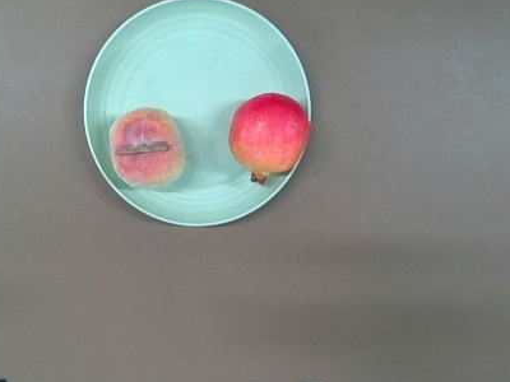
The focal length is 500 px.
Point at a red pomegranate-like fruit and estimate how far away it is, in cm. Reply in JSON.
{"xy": [270, 135], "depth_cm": 45.0}
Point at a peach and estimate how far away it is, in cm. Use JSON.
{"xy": [148, 149], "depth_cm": 44.0}
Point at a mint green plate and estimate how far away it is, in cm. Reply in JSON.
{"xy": [185, 56], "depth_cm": 50.0}
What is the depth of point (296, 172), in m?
0.52
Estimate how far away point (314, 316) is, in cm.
54.3
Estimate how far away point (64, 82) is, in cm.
50.9
